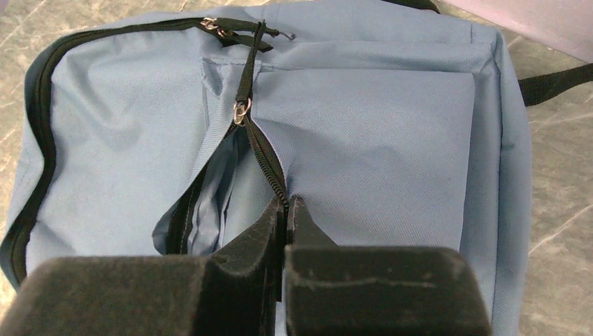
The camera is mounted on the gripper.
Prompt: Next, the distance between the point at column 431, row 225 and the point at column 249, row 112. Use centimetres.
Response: 12.5 centimetres

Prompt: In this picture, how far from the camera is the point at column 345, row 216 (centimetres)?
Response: 17.4 centimetres

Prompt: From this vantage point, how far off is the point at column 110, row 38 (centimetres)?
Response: 24.3 centimetres

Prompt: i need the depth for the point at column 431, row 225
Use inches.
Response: 7.0 inches

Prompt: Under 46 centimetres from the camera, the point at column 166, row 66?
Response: yes

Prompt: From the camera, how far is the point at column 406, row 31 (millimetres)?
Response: 222 millimetres

